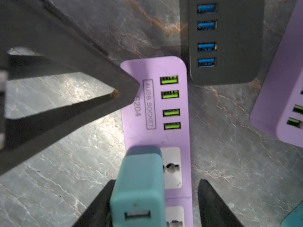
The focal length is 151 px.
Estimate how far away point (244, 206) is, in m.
0.16
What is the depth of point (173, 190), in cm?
12.0
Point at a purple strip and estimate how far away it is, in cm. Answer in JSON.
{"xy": [140, 133], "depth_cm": 11.1}
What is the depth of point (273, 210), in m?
0.16
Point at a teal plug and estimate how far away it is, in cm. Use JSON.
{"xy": [137, 182], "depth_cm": 7.6}
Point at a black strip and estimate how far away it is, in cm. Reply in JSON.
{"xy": [226, 32], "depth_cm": 9.8}
